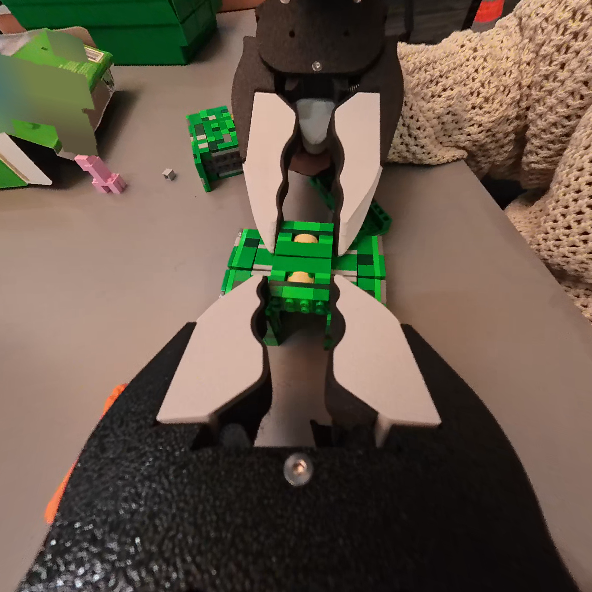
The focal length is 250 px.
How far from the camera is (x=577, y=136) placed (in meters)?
0.18

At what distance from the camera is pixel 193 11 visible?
40.7 centimetres

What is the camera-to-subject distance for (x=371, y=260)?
0.15 meters

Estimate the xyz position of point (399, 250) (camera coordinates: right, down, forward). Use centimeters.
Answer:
(9.1, -4.0, 21.7)

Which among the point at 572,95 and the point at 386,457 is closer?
the point at 386,457

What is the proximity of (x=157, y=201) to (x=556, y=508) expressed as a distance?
378 millimetres

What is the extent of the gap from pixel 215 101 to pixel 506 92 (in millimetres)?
354

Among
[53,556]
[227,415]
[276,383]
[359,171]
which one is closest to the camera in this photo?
[53,556]

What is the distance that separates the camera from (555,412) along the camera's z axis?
15.1 centimetres

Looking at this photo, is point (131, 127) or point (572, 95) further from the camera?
point (131, 127)

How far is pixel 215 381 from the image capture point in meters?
0.07

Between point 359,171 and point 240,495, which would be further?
point 359,171

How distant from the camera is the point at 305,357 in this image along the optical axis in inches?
6.91

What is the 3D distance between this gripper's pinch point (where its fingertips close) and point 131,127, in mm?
374

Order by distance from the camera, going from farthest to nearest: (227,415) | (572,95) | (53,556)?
(572,95) → (227,415) → (53,556)

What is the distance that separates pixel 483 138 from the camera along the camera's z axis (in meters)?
0.25

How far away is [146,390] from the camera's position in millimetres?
68

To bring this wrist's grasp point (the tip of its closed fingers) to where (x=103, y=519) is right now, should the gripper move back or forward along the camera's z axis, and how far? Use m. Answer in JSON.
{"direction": "back", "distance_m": 0.099}

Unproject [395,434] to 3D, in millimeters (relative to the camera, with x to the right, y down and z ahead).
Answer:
(24, 34, 61)

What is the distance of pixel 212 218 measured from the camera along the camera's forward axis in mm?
248

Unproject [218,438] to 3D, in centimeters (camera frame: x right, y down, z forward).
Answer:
(-2.0, 3.7, 6.5)

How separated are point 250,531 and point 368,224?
22.1cm

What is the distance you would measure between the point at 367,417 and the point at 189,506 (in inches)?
1.71

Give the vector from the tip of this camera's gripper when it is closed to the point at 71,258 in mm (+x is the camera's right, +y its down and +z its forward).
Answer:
(-209, -26, 88)

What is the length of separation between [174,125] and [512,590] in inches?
17.89

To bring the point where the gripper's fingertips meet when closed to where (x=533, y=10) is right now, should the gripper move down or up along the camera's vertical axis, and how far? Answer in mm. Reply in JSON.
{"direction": "up", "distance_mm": 229}

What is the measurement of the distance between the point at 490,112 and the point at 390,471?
0.33 meters
